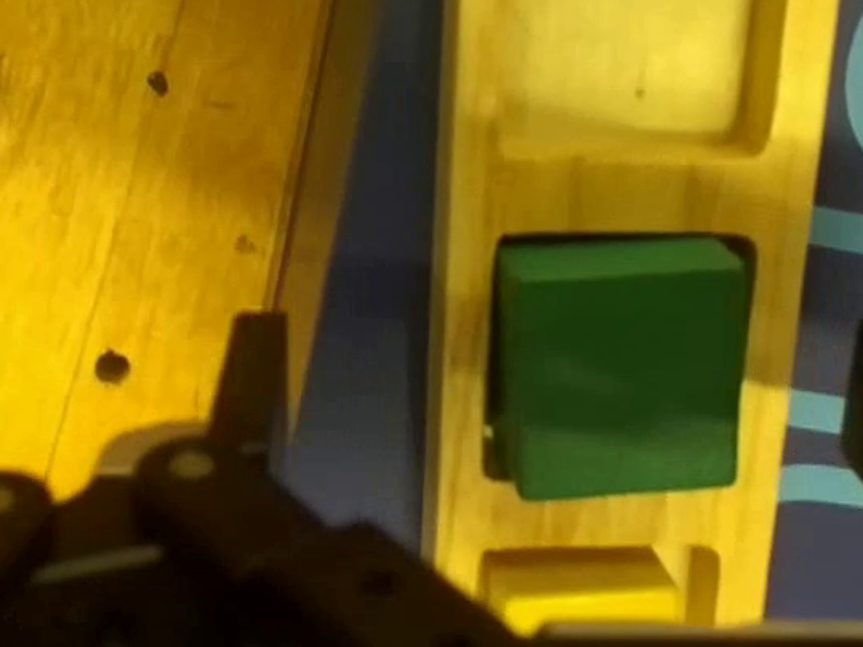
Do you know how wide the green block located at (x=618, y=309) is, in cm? 3.6 centimetres
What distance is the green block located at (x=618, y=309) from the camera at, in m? 0.164 metres
